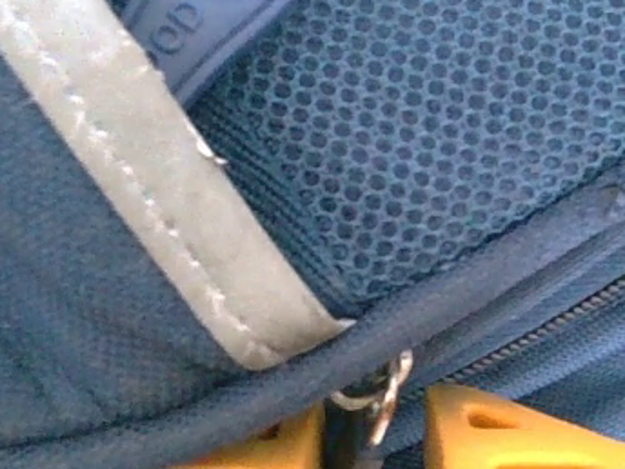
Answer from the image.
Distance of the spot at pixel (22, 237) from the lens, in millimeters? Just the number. 71
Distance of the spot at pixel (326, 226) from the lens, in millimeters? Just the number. 71
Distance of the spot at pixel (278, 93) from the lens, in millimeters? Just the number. 69
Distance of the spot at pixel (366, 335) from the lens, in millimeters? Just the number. 70
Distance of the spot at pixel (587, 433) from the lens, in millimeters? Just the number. 77
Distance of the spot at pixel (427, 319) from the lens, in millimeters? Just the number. 71
